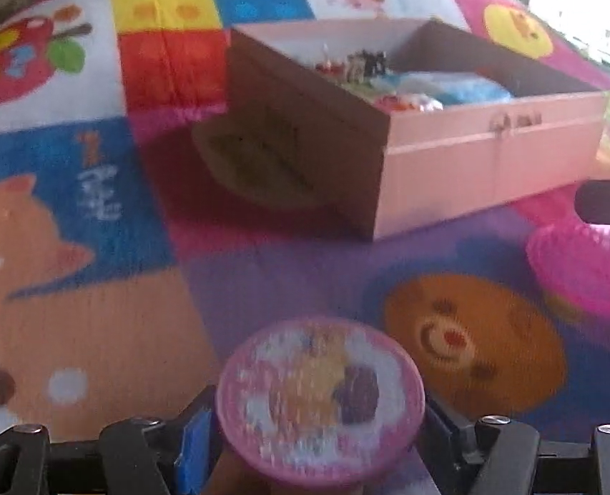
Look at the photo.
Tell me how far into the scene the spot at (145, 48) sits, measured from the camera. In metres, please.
0.419 metres
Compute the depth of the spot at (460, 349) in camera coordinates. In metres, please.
0.211 metres
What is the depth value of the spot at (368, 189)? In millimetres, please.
260 millimetres
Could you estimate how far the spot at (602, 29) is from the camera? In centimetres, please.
216.5 centimetres
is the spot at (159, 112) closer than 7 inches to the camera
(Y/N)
N
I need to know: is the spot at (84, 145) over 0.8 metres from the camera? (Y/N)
N
